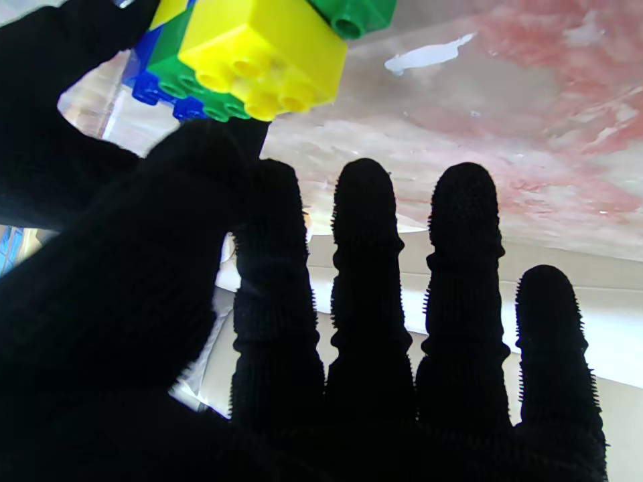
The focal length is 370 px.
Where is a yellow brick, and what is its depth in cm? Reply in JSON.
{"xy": [262, 49], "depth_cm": 8.8}
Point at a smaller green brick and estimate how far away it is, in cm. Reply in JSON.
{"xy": [345, 21], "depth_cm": 10.0}
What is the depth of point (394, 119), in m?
0.21
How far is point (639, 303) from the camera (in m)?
0.35
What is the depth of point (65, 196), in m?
0.14
